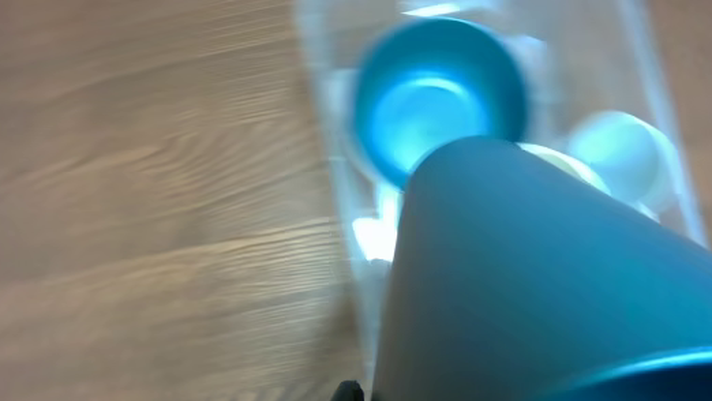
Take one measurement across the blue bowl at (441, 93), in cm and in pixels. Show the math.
True span ≈ 16.1 cm
Edges: (352, 126), (515, 61)
Span in pixels = √((515 − 352)² + (126 − 61)²) = 175 px
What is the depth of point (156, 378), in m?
0.456
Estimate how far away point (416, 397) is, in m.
0.066
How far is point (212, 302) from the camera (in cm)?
46.5
